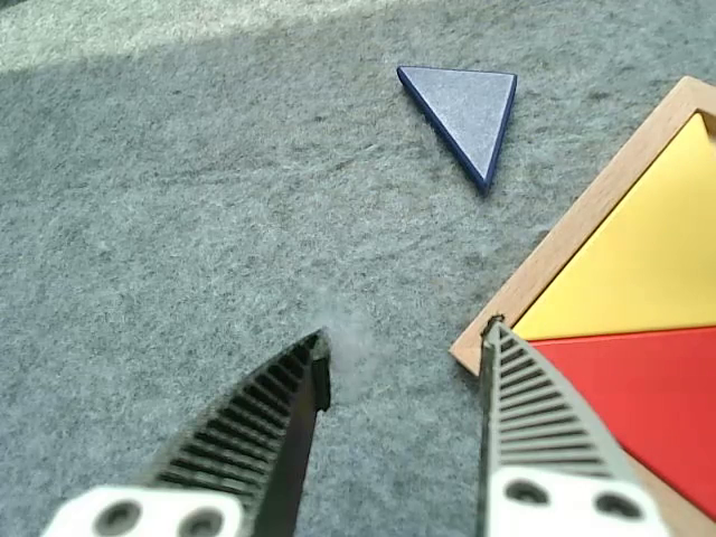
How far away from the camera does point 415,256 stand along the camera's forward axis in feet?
0.590

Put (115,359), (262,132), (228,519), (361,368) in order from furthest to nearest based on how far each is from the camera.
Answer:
(262,132) → (115,359) → (361,368) → (228,519)

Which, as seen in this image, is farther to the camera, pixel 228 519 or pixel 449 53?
pixel 449 53

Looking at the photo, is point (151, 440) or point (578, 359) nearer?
point (578, 359)

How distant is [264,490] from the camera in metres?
0.079

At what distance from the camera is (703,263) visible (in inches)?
5.66

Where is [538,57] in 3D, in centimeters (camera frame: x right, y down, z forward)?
(7.0, -8.1, 19.6)

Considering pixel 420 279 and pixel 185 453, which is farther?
pixel 420 279

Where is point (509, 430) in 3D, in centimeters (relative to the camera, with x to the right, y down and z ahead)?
(2.8, 2.9, 9.1)

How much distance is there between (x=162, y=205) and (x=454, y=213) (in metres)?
0.128

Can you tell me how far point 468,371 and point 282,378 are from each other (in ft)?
0.239

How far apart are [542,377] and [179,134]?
0.648 ft

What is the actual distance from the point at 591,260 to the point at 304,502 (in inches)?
4.56

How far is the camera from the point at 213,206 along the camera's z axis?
0.215m

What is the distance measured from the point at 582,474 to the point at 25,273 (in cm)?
24.3

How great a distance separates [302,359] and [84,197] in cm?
17.5

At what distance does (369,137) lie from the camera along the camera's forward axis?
0.205m

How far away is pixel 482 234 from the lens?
17.6 centimetres

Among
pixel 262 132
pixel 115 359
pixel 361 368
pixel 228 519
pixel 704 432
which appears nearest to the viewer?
pixel 228 519

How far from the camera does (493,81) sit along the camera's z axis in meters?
0.187

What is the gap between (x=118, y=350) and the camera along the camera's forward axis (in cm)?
20.2

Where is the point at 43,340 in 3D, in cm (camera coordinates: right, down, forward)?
(-13.3, 3.1, 21.5)

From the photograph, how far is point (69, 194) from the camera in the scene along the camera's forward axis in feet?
0.794
